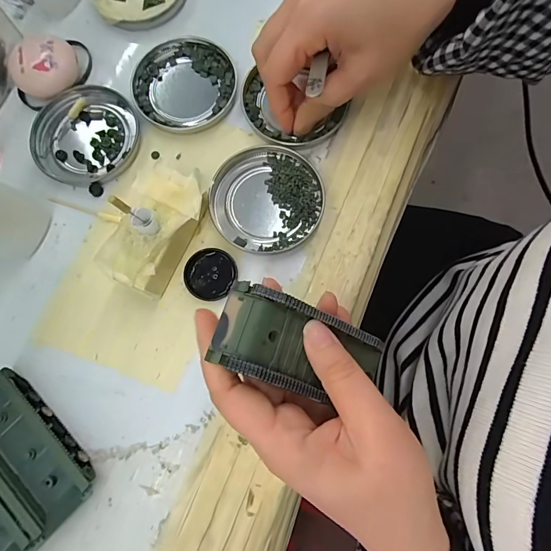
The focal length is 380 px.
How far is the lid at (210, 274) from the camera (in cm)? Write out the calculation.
Endpoints: (183, 274), (238, 274)
Real span ≈ 3.8 cm
Apparent span = 238 - 183 = 55 px
Distance = focal length * real span / apparent span = 380 * 3.8 / 55 = 26.3 cm
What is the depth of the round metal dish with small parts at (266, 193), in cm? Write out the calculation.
Endpoints: (208, 199), (325, 199)
Real span ≈ 8.3 cm
Apparent span = 325 - 208 = 117 px
Distance = focal length * real span / apparent span = 380 * 8.3 / 117 = 27.0 cm
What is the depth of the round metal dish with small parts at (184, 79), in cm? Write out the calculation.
Endpoints: (131, 84), (236, 84)
Real span ≈ 8.1 cm
Apparent span = 236 - 131 = 105 px
Distance = focal length * real span / apparent span = 380 * 8.1 / 105 = 29.3 cm
